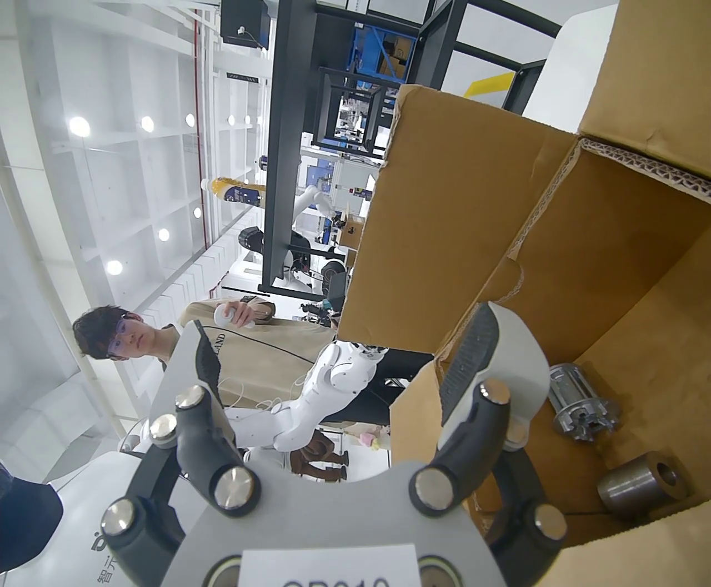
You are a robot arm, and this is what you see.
distance the surface at column 61, row 353 and the surface at column 438, row 35

5128 millimetres

How far is the surface at column 521, row 82 from me, looking through this camera?

785 millimetres

Which one is farther, camera-wise: the surface at column 61, row 353 or the surface at column 367, row 365?

the surface at column 61, row 353

Distance between the surface at column 454, row 287 and the surface at column 537, row 493 please

189 millimetres

How far does the surface at column 537, row 493 lie from the point of view of this shot?

71 millimetres

